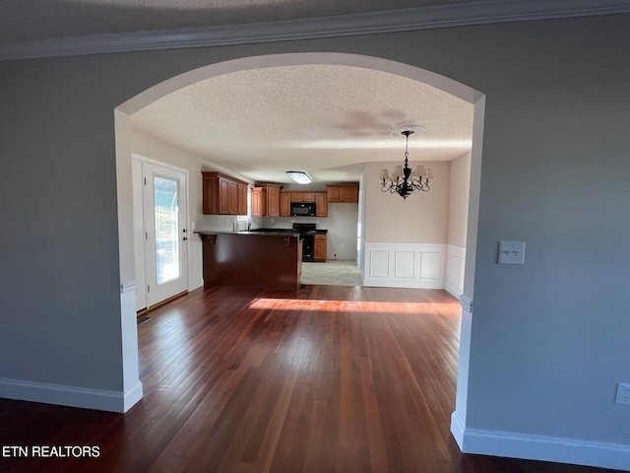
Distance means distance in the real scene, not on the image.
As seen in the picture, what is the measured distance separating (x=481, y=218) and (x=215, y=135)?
3.31 metres

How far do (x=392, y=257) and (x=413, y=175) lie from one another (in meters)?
2.00

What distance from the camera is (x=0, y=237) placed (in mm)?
1828

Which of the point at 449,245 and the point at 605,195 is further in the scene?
the point at 449,245

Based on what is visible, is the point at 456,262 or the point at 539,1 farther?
the point at 456,262

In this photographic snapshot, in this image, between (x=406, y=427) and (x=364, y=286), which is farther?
(x=364, y=286)

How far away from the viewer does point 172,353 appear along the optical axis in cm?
257

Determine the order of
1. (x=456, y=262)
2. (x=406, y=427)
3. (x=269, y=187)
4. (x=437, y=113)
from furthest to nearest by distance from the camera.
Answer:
(x=269, y=187), (x=456, y=262), (x=437, y=113), (x=406, y=427)

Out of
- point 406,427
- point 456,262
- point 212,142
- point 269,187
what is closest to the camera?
point 406,427

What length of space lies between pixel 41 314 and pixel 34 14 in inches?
69.5

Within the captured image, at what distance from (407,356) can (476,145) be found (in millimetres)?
1959

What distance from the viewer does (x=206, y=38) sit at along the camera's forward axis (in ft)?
5.01

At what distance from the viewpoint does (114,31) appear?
5.08ft

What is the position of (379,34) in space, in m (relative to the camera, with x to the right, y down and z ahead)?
(0.34, -1.05, 1.42)

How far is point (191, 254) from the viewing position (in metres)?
4.84

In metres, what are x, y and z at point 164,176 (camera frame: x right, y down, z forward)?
(-2.24, -0.89, 4.07)

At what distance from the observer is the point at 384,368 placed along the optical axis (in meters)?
2.36

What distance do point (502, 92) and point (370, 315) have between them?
2.91m

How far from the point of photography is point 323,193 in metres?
8.41

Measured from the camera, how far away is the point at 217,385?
2.06 m

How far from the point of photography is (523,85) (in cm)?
137

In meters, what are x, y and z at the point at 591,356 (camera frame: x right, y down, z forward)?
(1.44, 0.62, 1.42)

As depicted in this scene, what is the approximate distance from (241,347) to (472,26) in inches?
116
